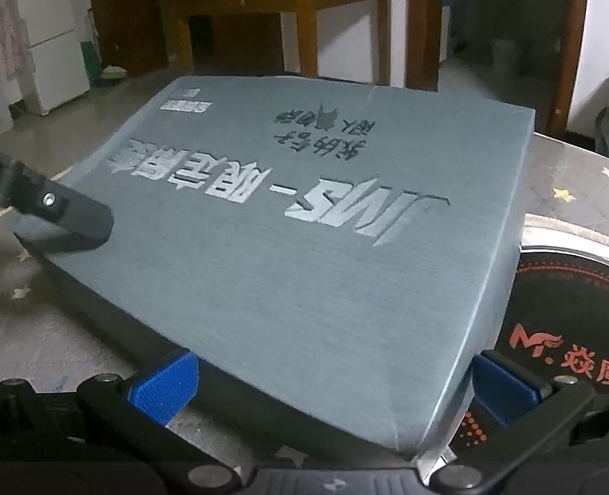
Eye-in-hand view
Of the spot at pixel (364, 315) and the grey box at pixel (312, 220), the one in front from the camera's view is the spot at pixel (364, 315).
Of the white refrigerator at pixel (48, 25) and the spot at pixel (20, 262), the one in front from the camera's view is the spot at pixel (20, 262).
Of the spot at pixel (70, 345) and the wooden side table at pixel (277, 5), the one in front from the camera's view is the spot at pixel (70, 345).
